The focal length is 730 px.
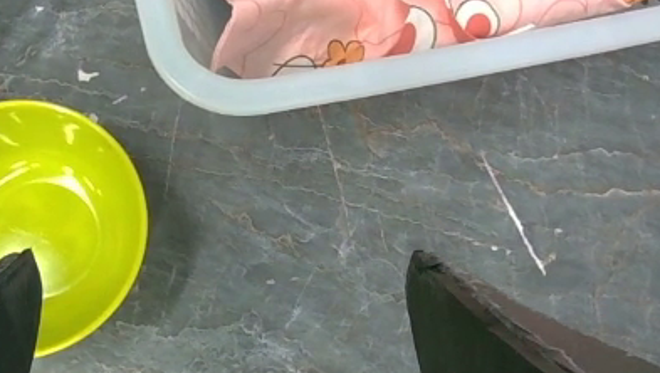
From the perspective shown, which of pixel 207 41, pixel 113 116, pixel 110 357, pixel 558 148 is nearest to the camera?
pixel 207 41

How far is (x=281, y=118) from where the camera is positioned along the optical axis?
37.9cm

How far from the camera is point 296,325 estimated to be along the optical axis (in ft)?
1.17

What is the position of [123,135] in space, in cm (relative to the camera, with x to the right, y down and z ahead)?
(-10.7, -2.6, 36.4)

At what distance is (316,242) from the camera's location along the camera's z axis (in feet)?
1.21

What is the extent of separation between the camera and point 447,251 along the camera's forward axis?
1.237 feet

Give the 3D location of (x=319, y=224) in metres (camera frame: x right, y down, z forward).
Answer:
(-0.006, 0.019, 0.370)

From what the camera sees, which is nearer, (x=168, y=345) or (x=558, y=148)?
(x=168, y=345)

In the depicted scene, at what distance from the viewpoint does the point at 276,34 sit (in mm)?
334

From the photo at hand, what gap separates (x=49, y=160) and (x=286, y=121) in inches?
4.78

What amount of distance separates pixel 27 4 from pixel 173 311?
18.2cm

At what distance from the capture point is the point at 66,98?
0.36m

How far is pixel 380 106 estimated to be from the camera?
389 millimetres

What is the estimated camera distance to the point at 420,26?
0.32 m

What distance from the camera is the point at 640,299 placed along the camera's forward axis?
387 millimetres

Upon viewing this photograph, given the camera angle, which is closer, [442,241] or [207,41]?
[207,41]

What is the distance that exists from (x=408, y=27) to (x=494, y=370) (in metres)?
0.23

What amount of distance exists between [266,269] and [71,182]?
0.345 ft

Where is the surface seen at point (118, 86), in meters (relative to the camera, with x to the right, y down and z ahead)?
(-0.111, -0.052, 0.369)

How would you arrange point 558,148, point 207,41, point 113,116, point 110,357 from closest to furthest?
point 207,41
point 110,357
point 113,116
point 558,148

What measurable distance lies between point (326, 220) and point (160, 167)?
0.09m

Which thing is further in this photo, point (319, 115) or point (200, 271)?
point (319, 115)

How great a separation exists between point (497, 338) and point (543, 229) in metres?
0.30
